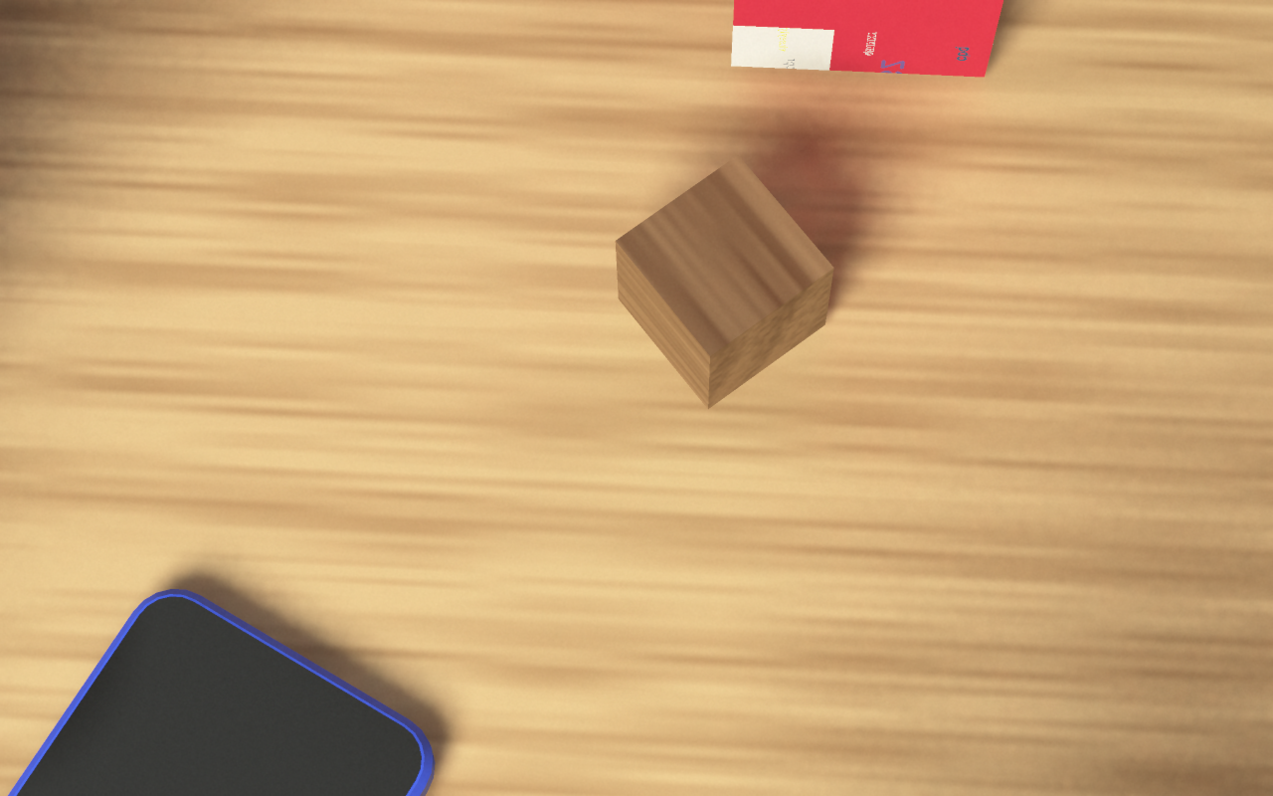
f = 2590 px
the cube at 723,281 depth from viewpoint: 51.5 centimeters
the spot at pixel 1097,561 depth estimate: 52.7 centimeters
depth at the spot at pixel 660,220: 52.0 centimeters
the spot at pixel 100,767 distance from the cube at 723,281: 15.5 centimeters
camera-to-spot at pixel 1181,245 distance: 55.0 centimeters
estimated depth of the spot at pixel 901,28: 54.5 centimeters
